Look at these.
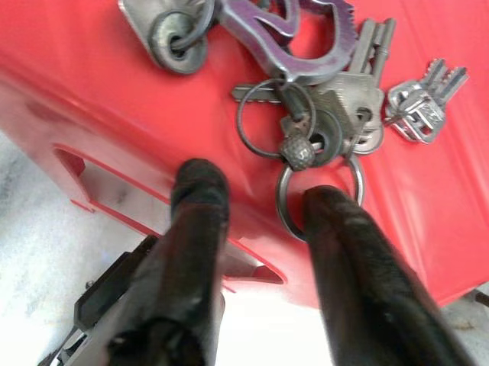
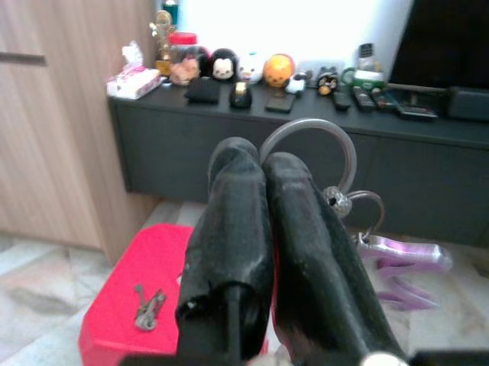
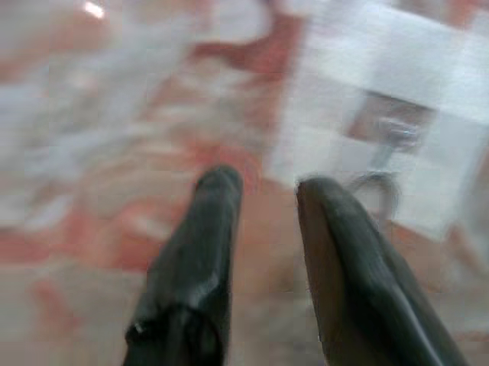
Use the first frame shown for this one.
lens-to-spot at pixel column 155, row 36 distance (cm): 8.6
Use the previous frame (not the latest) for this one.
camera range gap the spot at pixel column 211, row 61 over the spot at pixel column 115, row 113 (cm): 18.8
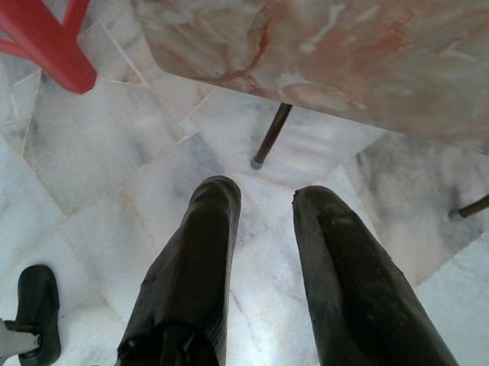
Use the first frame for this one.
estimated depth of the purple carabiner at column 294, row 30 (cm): 10.0
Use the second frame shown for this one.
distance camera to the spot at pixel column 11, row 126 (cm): 83.8
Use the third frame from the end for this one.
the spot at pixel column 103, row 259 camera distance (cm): 113.5
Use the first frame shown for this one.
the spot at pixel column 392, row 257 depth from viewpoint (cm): 6.2
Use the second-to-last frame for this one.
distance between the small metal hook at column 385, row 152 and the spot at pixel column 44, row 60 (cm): 17.0
